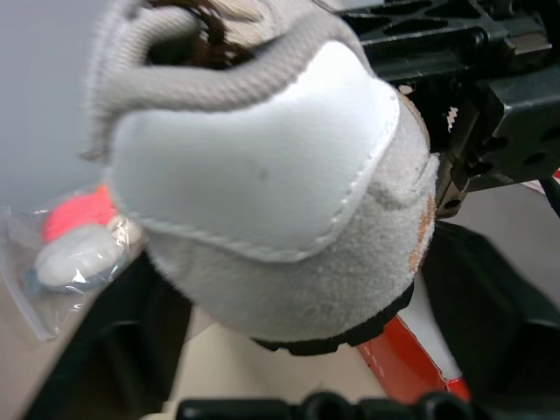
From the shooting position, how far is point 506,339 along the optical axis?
0.06 metres

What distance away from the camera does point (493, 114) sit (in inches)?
3.12

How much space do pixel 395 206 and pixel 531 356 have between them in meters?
0.04

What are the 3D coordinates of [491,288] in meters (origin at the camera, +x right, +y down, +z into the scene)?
(0.041, 0.015, 0.065)

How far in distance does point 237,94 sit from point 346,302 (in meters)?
0.04

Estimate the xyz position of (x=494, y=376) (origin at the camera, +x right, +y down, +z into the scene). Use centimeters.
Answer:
(4.2, 3.2, 6.6)

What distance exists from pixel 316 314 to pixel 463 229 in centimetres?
4.4

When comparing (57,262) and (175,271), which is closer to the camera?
(175,271)

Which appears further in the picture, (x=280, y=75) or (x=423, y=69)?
(x=423, y=69)

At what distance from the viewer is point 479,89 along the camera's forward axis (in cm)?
8.0

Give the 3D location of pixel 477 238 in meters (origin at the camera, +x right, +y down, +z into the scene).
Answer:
(0.045, 0.007, 0.078)

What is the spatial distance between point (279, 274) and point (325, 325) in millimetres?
16

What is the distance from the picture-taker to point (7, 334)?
33.2cm

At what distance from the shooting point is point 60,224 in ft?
1.36

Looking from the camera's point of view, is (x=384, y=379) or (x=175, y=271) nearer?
(x=175, y=271)

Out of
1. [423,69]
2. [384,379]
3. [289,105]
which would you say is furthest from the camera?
[384,379]

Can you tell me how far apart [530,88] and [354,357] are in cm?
22.1

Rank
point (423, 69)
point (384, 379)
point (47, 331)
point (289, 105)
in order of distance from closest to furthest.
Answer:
1. point (289, 105)
2. point (423, 69)
3. point (384, 379)
4. point (47, 331)

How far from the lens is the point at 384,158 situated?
6.2 centimetres

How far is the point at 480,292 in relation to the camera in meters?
0.07

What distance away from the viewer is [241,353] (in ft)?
0.89

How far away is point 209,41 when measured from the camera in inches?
2.45

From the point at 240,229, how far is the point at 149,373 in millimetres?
36
